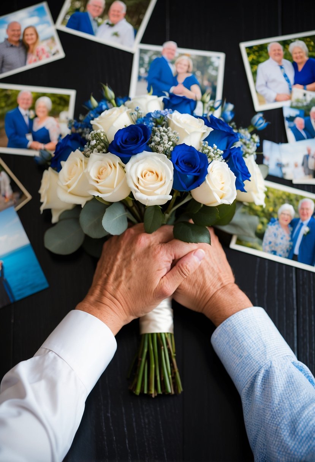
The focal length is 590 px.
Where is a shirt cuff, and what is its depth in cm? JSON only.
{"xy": [248, 344], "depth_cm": 71.2}
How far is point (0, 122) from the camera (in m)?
0.858
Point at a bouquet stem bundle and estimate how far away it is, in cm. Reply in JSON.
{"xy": [156, 366], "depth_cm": 75.7}
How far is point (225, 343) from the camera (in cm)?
73.2
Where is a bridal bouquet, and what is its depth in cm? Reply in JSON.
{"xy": [147, 192], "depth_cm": 65.2}
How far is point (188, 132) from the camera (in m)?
0.679
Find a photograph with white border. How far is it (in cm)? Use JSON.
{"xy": [197, 70], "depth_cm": 86.0}
